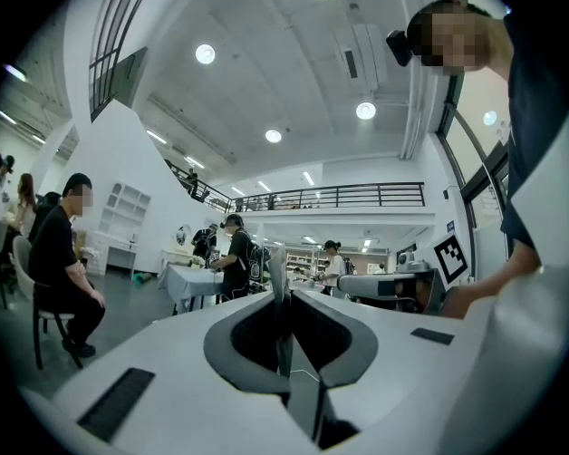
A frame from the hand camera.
[INFO] distance from camera to the spot at (400, 225) (metres): 3.29
[INFO] viewer distance to the spot at (315, 167) (metres): 6.13
[INFO] the spot at (381, 142) range from camera (metres): 4.07
[INFO] camera-to-spot at (219, 115) distance (metres): 4.37
[INFO] camera range to the spot at (334, 202) (metres): 4.57
[INFO] the spot at (334, 202) to the spot at (381, 142) straight line (metres): 3.13
[INFO] depth of the spot at (342, 219) (metres): 4.09
